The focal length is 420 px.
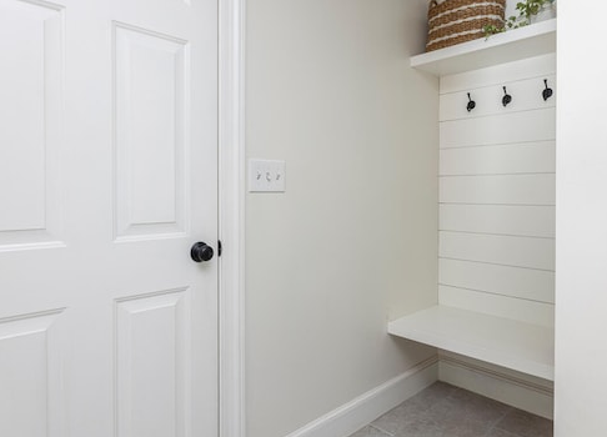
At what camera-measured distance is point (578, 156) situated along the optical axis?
1214 mm

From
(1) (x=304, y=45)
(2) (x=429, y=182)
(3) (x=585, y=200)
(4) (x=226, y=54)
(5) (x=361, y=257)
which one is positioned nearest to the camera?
(3) (x=585, y=200)

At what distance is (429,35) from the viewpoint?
226cm

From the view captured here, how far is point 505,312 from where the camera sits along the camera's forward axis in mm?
2271

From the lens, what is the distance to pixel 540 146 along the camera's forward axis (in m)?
2.11

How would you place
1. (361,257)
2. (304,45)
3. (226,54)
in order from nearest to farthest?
(226,54) → (304,45) → (361,257)

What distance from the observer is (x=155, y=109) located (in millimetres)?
1272

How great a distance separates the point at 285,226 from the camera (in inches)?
64.9

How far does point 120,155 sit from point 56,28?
36 cm

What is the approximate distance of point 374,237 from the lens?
6.77 ft

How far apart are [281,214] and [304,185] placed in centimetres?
17

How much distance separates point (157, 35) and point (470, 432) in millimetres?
2119

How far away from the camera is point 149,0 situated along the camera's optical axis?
1.24 m

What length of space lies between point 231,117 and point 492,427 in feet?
6.15

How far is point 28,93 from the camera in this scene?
1038mm

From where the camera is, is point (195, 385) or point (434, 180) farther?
point (434, 180)

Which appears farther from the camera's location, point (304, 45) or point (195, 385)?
point (304, 45)

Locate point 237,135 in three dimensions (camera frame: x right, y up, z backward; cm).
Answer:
(-23, 29, -144)

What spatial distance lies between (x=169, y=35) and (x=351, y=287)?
1.29 meters

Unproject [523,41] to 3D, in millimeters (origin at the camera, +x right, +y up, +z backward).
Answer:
(994, 799, -1888)

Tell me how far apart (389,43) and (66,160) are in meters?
1.63

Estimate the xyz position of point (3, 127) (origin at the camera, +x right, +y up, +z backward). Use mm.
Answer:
(-738, 223, -1009)
